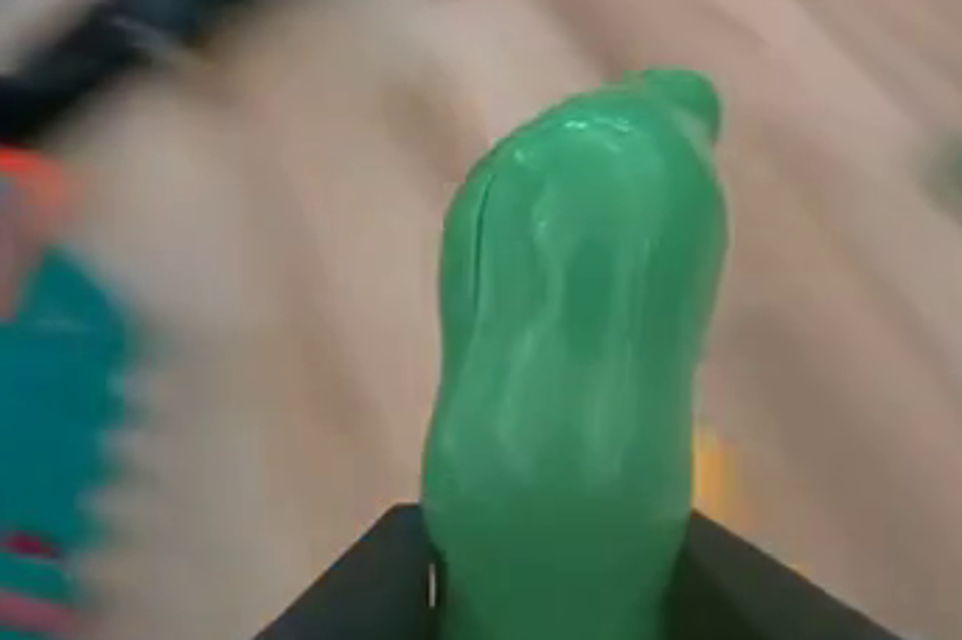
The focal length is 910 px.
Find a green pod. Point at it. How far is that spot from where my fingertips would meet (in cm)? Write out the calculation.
Where the fingertips would meet: at (546, 532), depth ≈ 10.9 cm
Green pod: at (587, 217), depth ≈ 8.4 cm
Forward = object depth - fingertip depth = 8.4 - 10.9 = -2.5 cm
Right of the fingertips ≈ 0.1 cm
Down from the fingertips ≈ -3.3 cm
Total distance = sqrt(forward^2 + right^2 + down^2) = sqrt((-2.5)^2 + 0.1^2 + (-3.3)^2) = 4.1 cm
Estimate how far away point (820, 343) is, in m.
0.264
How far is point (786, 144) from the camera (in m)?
0.295
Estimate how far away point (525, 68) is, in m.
0.363
